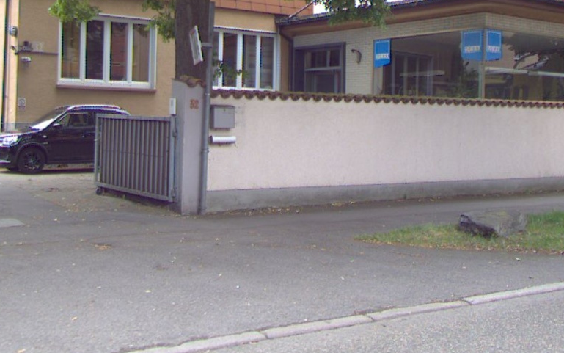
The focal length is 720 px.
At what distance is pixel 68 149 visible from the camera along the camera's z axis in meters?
16.7

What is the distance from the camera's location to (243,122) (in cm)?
1110

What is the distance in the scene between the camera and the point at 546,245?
9.02 meters

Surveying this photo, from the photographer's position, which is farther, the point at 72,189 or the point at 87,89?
the point at 87,89

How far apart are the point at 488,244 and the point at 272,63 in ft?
47.9

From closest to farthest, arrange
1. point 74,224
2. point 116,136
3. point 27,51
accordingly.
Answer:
point 74,224 < point 116,136 < point 27,51

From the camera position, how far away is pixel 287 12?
21.8 m

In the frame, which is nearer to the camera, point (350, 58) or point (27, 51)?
point (27, 51)

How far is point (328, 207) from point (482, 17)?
336 inches

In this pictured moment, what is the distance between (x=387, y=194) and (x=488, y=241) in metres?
3.85

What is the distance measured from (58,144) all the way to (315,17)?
8542 millimetres

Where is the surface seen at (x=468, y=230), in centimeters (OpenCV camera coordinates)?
(226, 62, 922)

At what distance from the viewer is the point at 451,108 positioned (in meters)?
13.8

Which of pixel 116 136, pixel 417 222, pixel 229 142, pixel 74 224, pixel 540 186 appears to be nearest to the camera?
pixel 74 224

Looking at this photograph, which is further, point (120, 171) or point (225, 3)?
point (225, 3)

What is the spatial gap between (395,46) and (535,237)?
17.9m

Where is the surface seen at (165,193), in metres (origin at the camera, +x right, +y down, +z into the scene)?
(-1.74, 0.24, 10.63)

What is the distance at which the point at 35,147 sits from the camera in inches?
641

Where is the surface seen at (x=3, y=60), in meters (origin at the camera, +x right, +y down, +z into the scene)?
(-7.39, -2.93, 18.39)

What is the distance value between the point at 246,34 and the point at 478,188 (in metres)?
10.6

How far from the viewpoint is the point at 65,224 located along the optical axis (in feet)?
28.9

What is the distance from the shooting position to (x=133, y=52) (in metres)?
20.0

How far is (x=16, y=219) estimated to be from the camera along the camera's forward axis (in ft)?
29.0
